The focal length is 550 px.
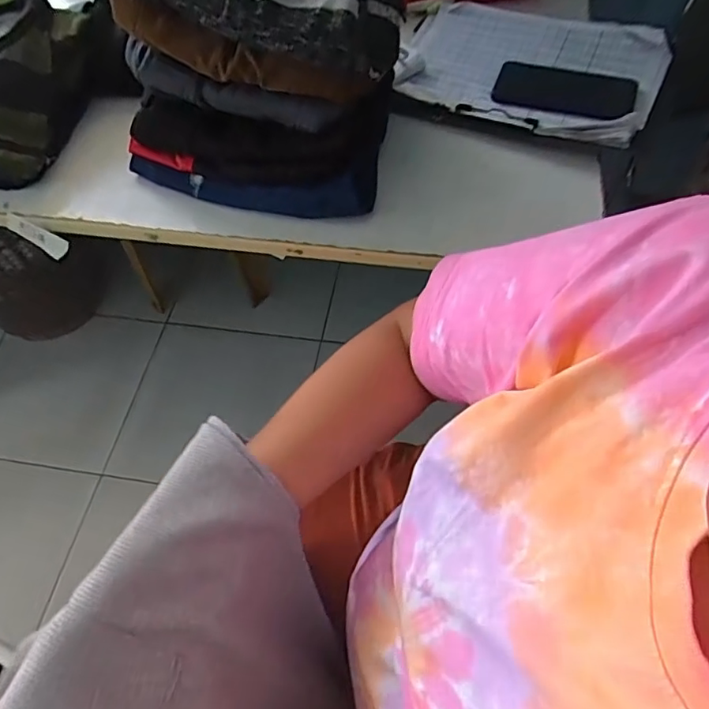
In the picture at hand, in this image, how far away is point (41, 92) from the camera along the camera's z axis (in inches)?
25.20

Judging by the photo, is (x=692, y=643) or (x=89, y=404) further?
(x=89, y=404)

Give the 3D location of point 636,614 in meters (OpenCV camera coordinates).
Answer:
(0.114, 0.105, 0.224)

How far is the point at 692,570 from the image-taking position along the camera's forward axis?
201 mm

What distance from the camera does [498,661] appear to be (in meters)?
0.279

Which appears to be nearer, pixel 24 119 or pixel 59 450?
pixel 24 119

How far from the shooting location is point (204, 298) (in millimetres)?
1379

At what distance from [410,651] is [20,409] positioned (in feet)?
4.192

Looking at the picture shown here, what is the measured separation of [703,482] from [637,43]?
0.659m

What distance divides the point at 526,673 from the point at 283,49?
1.624 feet

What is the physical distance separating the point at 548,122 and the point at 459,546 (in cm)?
50.9

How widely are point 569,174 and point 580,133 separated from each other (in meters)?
0.044

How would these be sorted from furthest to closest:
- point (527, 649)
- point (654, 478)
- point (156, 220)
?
point (156, 220) → point (527, 649) → point (654, 478)

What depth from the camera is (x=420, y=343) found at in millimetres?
431

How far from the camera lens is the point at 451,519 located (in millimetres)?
332

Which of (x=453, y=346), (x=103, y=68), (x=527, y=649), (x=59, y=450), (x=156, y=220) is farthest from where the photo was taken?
(x=59, y=450)

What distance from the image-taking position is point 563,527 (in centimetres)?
27.0

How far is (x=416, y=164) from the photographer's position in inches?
25.03

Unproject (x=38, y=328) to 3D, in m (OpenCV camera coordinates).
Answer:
(-0.750, -0.063, 1.314)

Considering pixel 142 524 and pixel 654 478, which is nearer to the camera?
pixel 654 478

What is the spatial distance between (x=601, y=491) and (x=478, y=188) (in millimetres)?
465

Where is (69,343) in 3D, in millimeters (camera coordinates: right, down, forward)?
(-700, -28, 1359)

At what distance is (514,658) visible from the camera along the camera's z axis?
27.1 cm
